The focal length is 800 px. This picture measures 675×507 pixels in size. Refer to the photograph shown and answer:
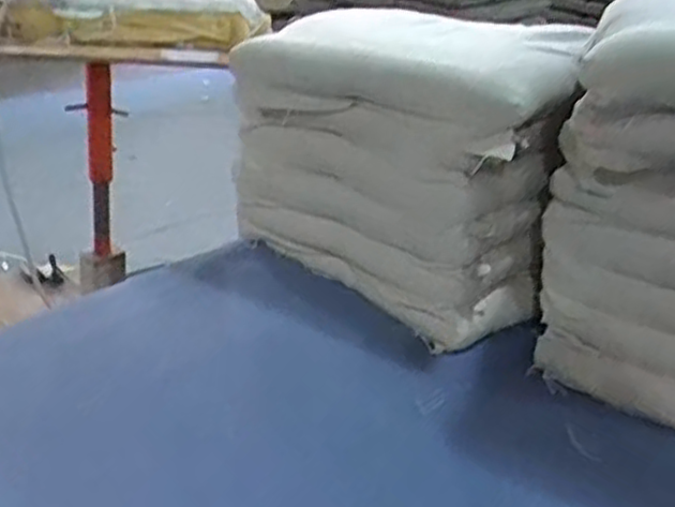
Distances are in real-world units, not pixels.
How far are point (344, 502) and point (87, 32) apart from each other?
97.5 centimetres

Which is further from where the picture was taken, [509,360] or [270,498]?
[509,360]

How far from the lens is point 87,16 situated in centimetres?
143.8

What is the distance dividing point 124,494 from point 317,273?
54.0cm

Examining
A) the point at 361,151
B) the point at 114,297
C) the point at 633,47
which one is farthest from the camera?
the point at 114,297

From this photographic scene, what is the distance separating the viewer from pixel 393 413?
3.325 ft

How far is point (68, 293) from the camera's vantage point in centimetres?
217.2

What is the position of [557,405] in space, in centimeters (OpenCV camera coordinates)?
(29.1, 20.1, 106.0)

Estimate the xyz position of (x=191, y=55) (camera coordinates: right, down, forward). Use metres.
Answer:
(-0.261, -0.354, 1.438)

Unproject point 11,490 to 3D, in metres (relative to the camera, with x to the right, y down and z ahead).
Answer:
(-0.346, 0.251, 0.856)

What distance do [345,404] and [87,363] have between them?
1.140ft

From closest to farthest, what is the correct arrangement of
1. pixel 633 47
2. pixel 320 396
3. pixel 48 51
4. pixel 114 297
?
pixel 633 47
pixel 320 396
pixel 114 297
pixel 48 51

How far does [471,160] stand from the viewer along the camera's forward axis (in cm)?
103.4

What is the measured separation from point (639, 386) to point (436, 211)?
34.9cm

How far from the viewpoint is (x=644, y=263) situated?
3.307 feet

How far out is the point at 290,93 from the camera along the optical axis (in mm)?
1164

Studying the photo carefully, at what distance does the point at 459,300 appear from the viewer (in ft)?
3.75

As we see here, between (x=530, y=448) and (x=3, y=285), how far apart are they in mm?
1523

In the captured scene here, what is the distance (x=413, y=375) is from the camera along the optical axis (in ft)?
3.60

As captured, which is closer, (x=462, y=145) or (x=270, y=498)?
(x=270, y=498)

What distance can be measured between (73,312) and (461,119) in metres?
0.63

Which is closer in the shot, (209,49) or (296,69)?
(296,69)

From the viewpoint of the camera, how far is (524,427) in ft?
3.32
